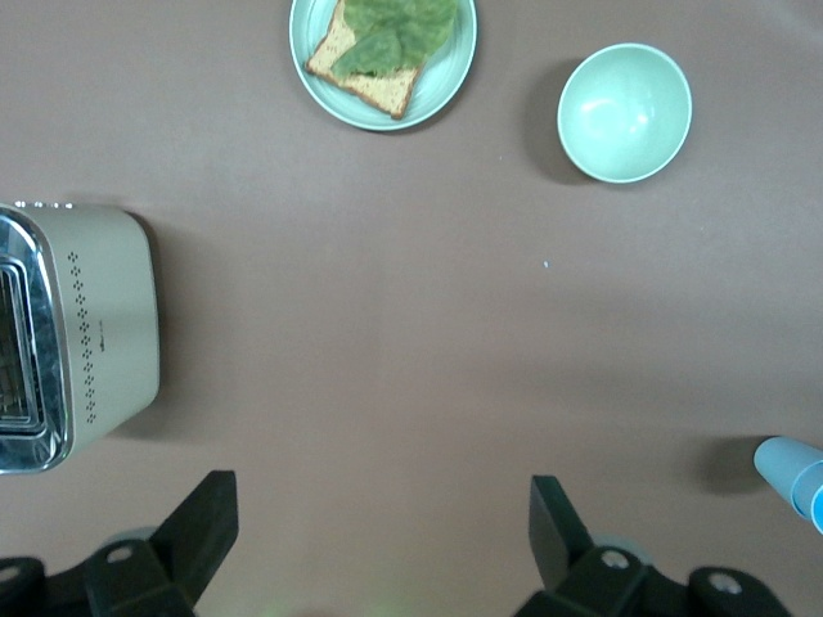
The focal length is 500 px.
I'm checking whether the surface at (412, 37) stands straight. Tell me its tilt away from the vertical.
81 deg.
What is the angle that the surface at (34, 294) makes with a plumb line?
81 deg.
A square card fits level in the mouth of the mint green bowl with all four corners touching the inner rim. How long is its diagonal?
12 cm.
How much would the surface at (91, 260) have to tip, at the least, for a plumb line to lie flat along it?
1 deg.
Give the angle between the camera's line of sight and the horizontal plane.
80 deg.
